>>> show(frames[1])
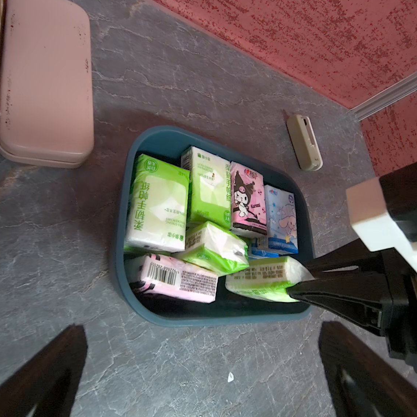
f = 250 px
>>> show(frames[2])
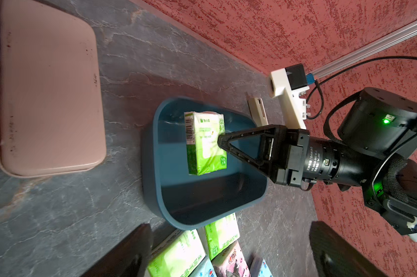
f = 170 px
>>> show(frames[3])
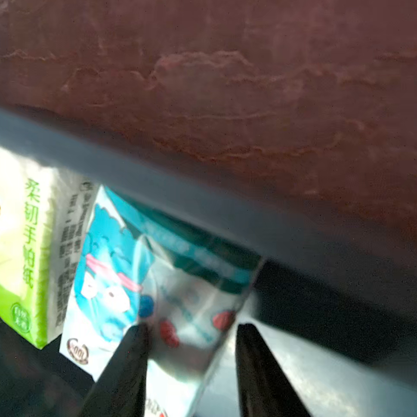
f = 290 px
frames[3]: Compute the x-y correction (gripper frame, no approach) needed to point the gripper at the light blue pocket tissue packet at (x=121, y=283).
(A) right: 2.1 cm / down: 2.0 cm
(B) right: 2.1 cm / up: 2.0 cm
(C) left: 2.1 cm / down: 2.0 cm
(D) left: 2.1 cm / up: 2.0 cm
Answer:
D
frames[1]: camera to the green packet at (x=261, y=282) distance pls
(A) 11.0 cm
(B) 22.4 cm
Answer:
B
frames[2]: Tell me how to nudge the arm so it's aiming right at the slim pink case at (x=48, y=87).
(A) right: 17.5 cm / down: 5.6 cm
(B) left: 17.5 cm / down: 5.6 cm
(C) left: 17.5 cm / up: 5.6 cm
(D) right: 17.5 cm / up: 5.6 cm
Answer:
C
